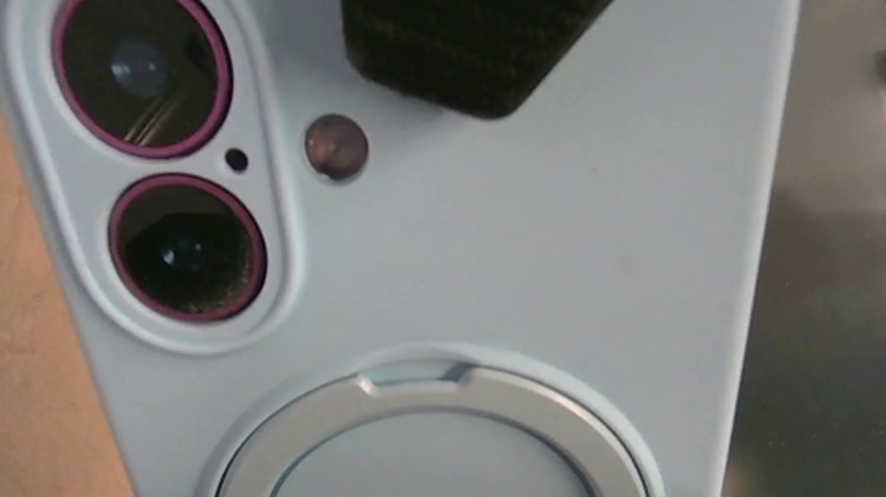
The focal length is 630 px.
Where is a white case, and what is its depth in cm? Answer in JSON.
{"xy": [428, 478], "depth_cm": 7.6}
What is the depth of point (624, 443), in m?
0.073
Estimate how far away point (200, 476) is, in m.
0.076
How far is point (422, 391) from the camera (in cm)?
6.9
